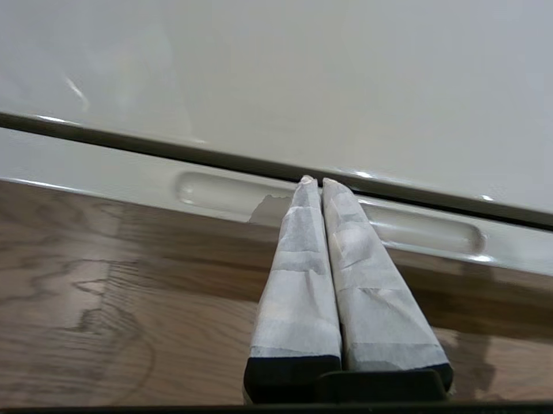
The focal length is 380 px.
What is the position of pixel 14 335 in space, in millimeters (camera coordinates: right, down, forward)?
(-461, 227, 661)

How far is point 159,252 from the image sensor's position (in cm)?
72.4

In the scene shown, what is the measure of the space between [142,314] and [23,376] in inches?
8.52

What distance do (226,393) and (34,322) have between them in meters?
0.366

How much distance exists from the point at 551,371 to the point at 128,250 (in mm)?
913

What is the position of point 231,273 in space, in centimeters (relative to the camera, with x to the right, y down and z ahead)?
(-8.7, 13.1, 73.3)

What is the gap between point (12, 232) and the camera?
699 mm

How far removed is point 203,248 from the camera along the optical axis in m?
0.738

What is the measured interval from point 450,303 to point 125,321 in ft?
2.133

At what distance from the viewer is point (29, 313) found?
67.3cm

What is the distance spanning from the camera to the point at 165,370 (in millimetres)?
680

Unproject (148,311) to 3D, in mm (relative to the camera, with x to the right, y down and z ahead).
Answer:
(-237, 195, 698)

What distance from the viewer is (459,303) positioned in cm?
77.9

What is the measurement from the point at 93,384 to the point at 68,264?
220 mm

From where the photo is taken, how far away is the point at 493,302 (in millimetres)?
789

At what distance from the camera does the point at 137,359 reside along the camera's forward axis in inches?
26.68

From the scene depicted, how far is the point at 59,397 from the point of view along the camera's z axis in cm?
64.2

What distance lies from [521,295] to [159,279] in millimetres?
764
